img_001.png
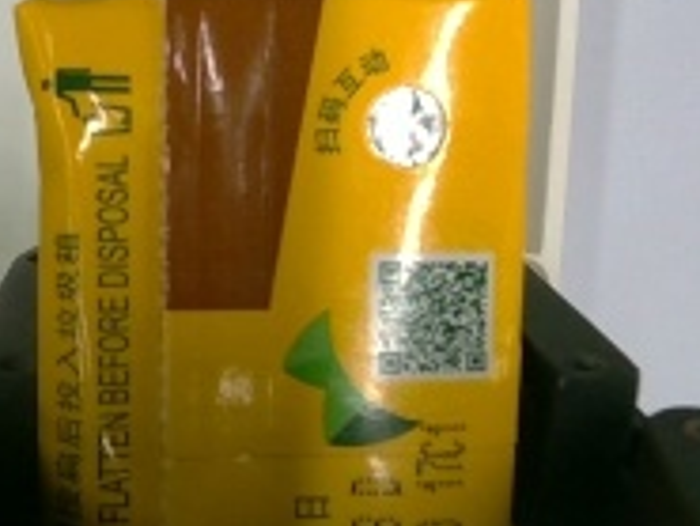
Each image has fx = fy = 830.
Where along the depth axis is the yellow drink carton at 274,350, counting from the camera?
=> Along the camera's viewing axis, the yellow drink carton at 274,350 is 71 mm out.
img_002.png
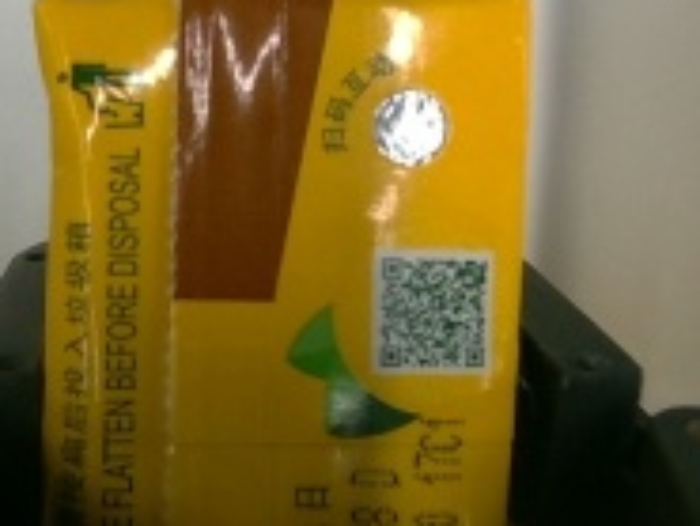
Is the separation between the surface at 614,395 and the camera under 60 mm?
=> No
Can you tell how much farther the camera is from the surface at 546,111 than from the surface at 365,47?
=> Subtracting the depth of the surface at 365,47 from that of the surface at 546,111 gives 119 mm.
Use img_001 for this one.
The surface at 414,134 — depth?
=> The surface at 414,134 sits 72 mm from the camera.
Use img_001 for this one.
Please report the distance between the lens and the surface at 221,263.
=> The depth of the surface at 221,263 is 69 mm.
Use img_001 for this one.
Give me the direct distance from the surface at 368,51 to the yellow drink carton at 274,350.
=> In the real scene, the surface at 368,51 and the yellow drink carton at 274,350 are separated by 26 mm, point to point.
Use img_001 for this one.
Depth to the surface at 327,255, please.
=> Along the camera's viewing axis, the surface at 327,255 is 71 mm out.
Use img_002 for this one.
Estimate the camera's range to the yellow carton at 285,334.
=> The yellow carton at 285,334 lies at roughly 72 mm from the camera.
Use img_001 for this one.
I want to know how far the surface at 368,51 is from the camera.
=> The estimated depth of the surface at 368,51 from the camera is 70 mm.
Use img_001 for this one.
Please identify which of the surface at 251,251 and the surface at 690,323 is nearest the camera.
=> Of the surface at 251,251 and the surface at 690,323, the camera is closer to the surface at 251,251.
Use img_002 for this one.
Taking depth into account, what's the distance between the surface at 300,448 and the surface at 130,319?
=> The straight-line distance between the surface at 300,448 and the surface at 130,319 is 19 mm.
